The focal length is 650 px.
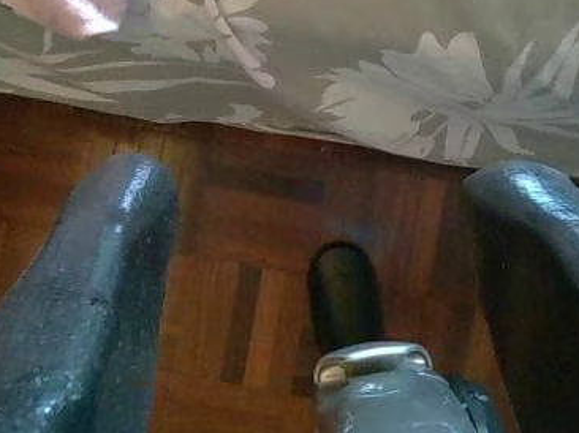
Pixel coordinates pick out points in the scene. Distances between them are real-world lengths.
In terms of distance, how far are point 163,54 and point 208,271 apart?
428 mm

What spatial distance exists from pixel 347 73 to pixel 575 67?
0.108 meters

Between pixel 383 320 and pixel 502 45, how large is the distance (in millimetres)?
480

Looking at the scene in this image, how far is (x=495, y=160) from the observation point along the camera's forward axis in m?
0.450

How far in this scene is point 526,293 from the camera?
8.4 centimetres

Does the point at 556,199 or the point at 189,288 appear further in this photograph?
the point at 189,288

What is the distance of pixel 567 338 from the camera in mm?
74

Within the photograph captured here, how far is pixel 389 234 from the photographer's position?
720 millimetres

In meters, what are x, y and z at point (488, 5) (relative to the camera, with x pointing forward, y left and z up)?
(0.272, -0.087, 0.093)

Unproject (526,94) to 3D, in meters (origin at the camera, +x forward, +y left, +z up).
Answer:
(0.321, -0.120, 0.063)

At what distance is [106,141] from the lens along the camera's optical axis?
0.703 meters

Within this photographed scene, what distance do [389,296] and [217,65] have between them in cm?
46.1

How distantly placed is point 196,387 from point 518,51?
562 millimetres

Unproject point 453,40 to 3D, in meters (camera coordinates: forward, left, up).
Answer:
(0.288, -0.075, 0.081)

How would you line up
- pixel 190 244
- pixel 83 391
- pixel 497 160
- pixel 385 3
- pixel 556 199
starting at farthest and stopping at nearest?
1. pixel 190 244
2. pixel 497 160
3. pixel 385 3
4. pixel 556 199
5. pixel 83 391

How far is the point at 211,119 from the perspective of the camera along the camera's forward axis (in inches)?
17.05

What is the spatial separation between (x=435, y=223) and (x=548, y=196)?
0.647m

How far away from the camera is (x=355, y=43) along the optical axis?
0.969ft

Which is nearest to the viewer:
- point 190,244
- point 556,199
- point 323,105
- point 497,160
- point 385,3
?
point 556,199

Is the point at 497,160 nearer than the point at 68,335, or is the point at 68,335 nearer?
the point at 68,335

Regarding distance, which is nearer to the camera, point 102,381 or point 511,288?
point 102,381

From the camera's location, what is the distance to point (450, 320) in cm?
73.1

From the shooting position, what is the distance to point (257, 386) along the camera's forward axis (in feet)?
2.409
